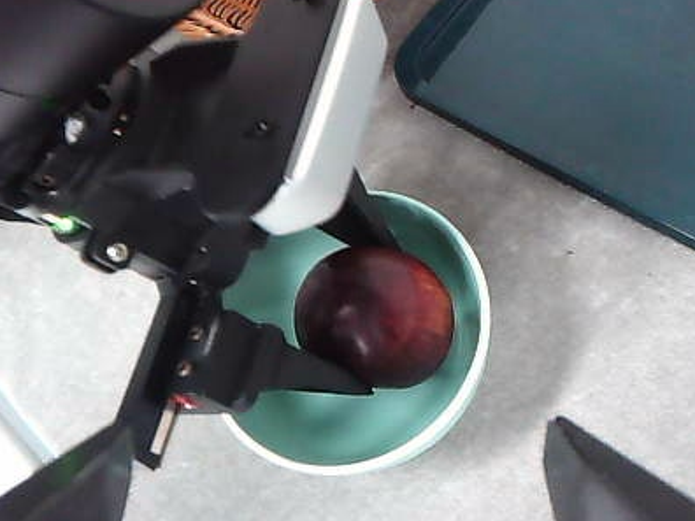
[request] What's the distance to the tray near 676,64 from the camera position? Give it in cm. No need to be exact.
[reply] 38 cm
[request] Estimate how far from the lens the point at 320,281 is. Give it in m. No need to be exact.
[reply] 0.30 m
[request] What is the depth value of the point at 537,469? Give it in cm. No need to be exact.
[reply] 32 cm
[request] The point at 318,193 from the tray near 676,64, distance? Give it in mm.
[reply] 257 mm
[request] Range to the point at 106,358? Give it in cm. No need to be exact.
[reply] 41 cm
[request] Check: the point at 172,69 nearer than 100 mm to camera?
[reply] no
